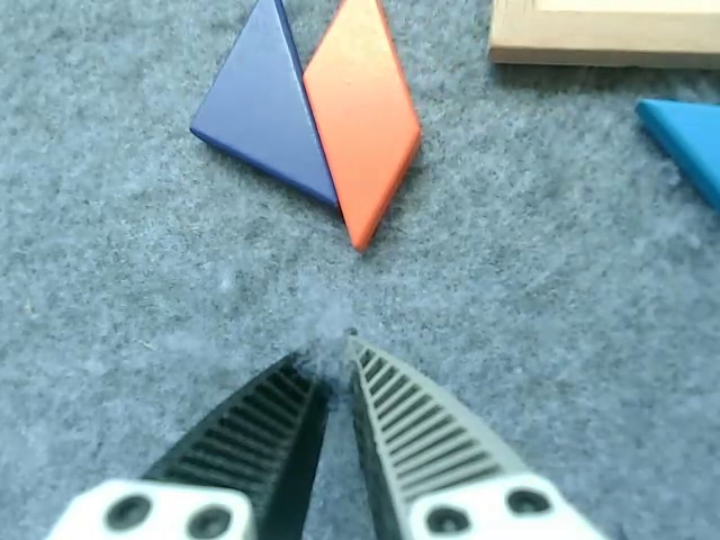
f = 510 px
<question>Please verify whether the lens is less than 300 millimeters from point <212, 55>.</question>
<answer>Yes</answer>
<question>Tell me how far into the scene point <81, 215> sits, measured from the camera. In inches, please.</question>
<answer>6.0</answer>
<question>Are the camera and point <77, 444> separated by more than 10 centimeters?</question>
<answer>Yes</answer>
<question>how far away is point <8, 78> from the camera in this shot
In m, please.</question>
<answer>0.161</answer>
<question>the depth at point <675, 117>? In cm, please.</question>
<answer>12.0</answer>
